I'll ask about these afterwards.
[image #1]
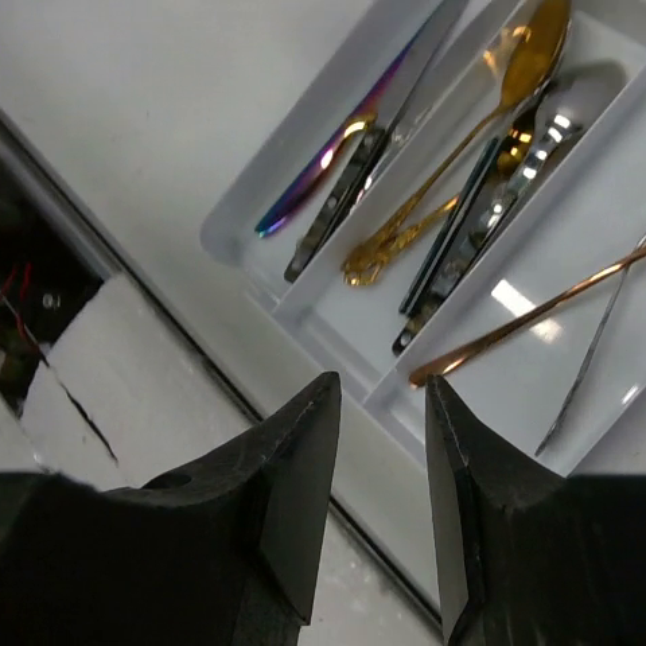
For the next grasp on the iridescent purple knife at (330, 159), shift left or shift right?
To line up with the iridescent purple knife at (330, 159), the gripper must shift left.
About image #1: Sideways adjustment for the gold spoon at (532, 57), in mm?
The lateral shift required before the jaws line up with the gold spoon at (532, 57) is 78 millimetres to the right.
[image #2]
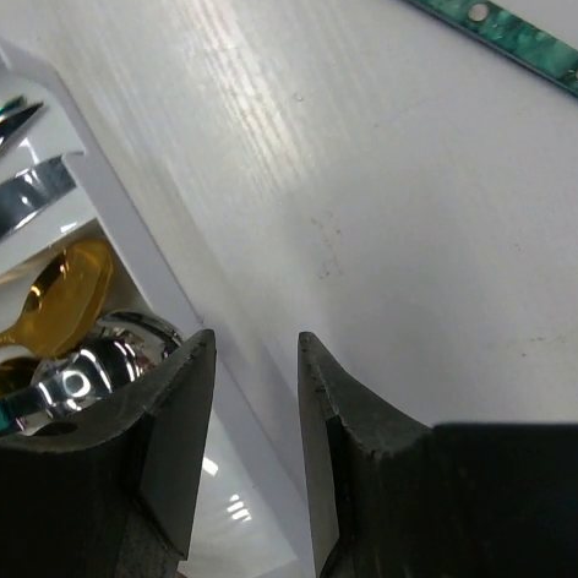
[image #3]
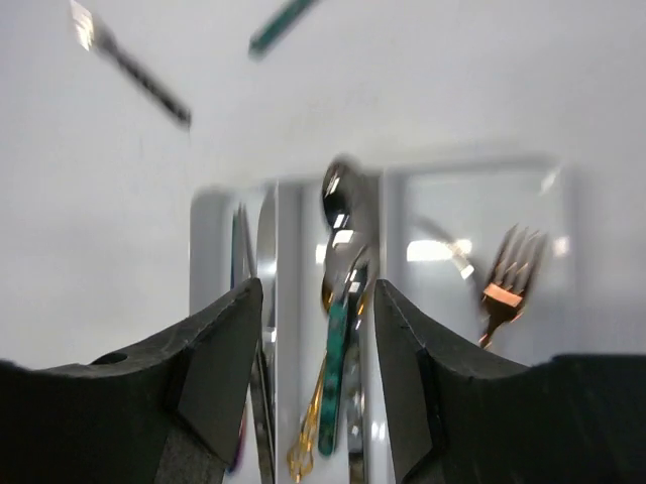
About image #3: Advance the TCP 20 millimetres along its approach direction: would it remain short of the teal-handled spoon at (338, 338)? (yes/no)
yes
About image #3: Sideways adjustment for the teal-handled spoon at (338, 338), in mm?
The arm's lateral step to align the jaws with the teal-handled spoon at (338, 338) is 10 millimetres to the right.
